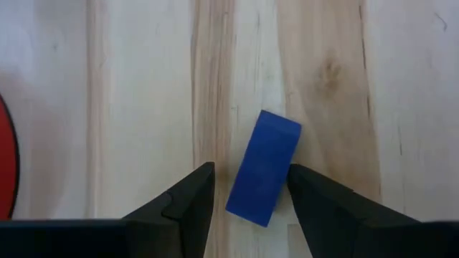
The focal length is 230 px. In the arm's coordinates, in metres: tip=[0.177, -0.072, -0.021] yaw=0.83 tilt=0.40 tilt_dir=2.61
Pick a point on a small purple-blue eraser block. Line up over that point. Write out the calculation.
Small purple-blue eraser block: at (263, 167)
Going straight down, the gripper lands at: (252, 172)
Offset right in the picture ≈ 0.004 m
Offset up in the picture ≈ 0.005 m
Picture right, in the arm's axes = (cos(yaw), sin(yaw)) = (cos(0.83), sin(0.83)) = (0.675, 0.738)
Picture up, in the arm's axes = (-sin(yaw), cos(yaw)) = (-0.738, 0.675)
Move = offset right × picture right + offset up × picture up = 0.004 × (0.675, 0.738) + 0.005 × (-0.738, 0.675) = (-0.001, 0.006) m
Target = tip + move = (0.177, -0.072) + (-0.001, 0.006) = (0.176, -0.066) m
Length of the move = √((-0.001)² + 0.006²) = 0.006 m
Lined up to begin with (within 0.02 m)? 0.006 < 0.02, so yes
